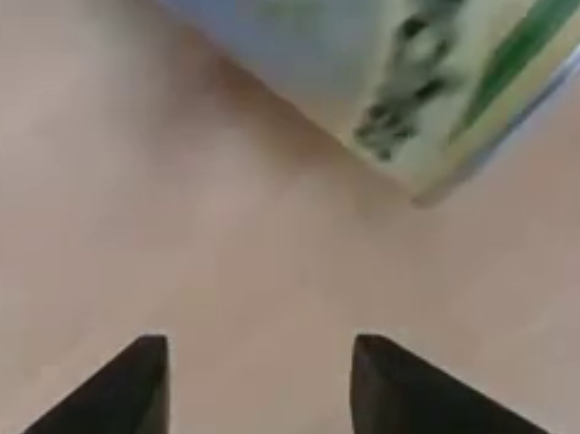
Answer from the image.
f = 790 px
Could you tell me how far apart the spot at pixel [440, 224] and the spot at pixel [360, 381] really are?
85 millimeters or so.
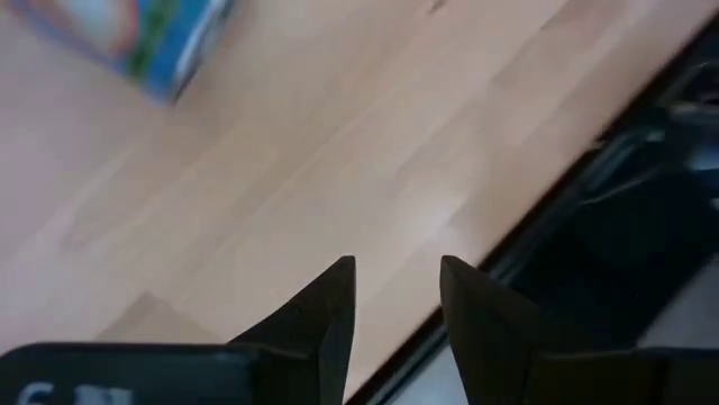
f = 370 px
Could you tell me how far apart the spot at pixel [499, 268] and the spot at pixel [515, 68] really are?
128 millimeters or so.
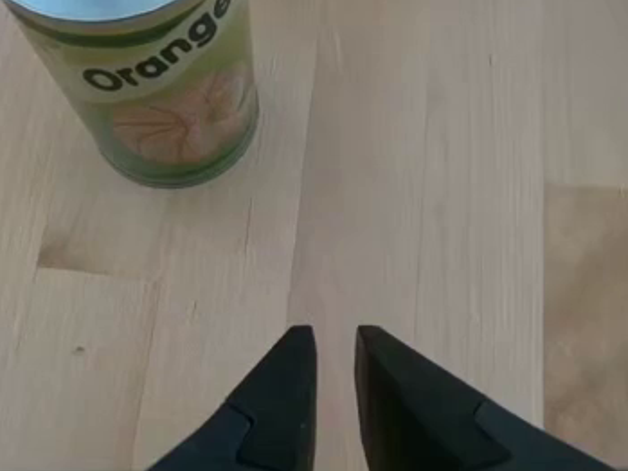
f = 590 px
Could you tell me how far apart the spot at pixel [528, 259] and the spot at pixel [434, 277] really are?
36 millimeters or so.
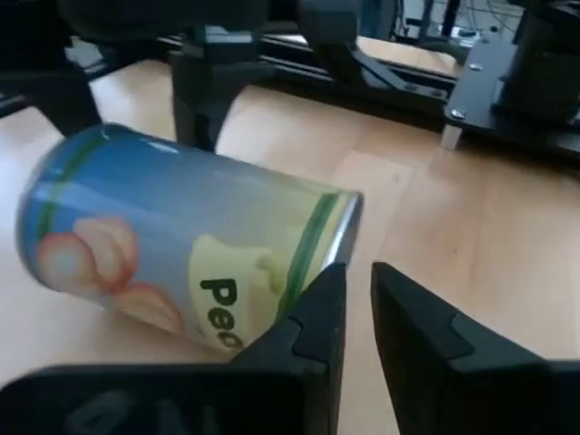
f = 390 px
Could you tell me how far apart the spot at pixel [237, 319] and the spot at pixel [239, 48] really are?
100 millimeters or so.
